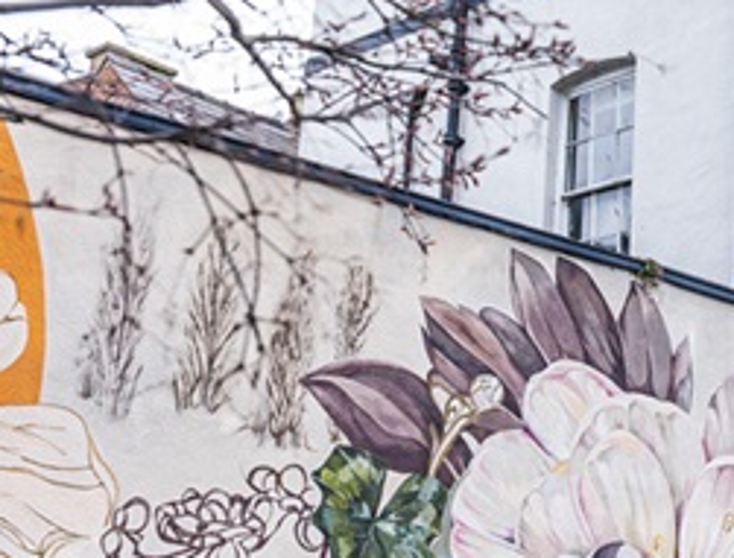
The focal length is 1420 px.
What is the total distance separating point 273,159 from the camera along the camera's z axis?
5.07 m

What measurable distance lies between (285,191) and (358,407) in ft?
3.98

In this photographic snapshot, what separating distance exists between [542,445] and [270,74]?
4789 millimetres

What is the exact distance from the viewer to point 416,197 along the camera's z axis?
730 cm

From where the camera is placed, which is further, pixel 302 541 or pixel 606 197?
pixel 606 197

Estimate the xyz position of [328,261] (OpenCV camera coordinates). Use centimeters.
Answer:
(-20, -10, 763)

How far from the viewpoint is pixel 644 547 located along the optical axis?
8.70 m

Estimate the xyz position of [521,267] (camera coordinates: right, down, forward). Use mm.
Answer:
(924, -69, 8425)

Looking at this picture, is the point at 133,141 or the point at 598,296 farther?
the point at 598,296

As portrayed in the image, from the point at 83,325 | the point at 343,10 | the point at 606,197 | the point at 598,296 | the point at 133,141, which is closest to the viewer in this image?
the point at 133,141

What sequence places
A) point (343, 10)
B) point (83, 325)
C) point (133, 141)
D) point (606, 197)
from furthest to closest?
1. point (343, 10)
2. point (606, 197)
3. point (83, 325)
4. point (133, 141)

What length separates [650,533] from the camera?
8.75 m

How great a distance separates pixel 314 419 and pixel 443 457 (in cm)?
85

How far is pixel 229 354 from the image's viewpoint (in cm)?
719

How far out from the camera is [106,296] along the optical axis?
6.88 metres

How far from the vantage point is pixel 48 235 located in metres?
6.77

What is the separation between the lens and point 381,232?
25.8 feet

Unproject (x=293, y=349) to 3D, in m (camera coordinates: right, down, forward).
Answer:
(-0.37, 0.36, 7.42)

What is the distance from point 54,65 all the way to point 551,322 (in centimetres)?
481

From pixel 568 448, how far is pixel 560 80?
4.60 metres

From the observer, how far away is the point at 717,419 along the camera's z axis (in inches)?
366

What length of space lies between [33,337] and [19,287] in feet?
0.77

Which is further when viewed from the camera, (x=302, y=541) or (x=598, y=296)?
(x=598, y=296)
